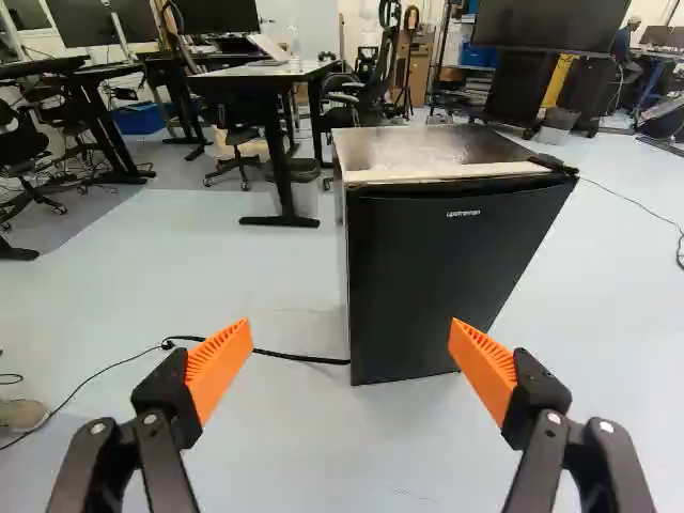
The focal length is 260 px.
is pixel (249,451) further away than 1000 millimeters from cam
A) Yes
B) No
B

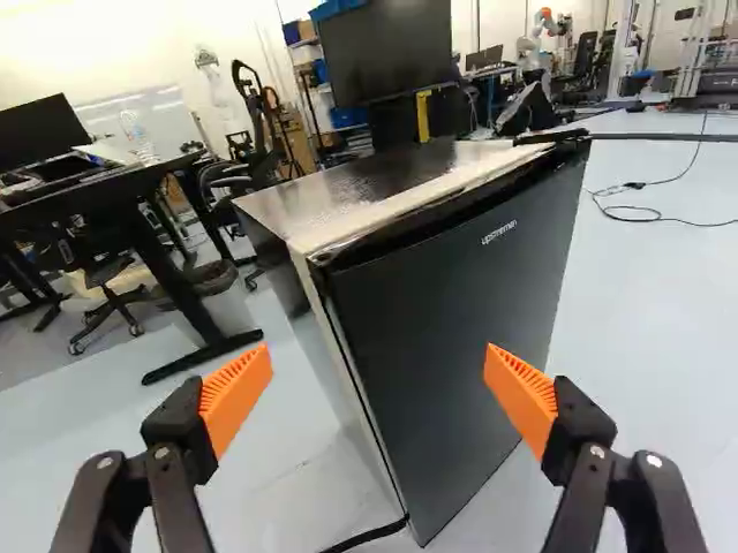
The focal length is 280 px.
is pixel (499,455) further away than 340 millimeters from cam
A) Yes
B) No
A

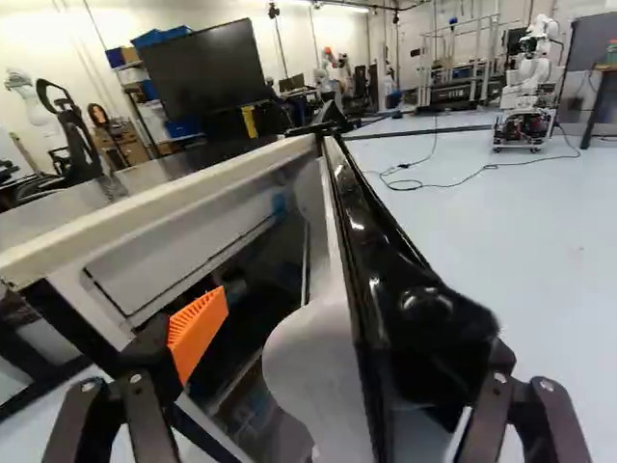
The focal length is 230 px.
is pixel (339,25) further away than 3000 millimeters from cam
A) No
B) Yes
B

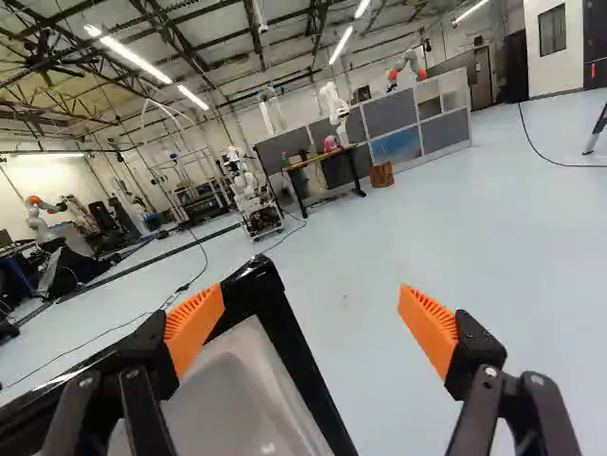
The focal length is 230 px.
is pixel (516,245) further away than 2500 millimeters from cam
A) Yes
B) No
B

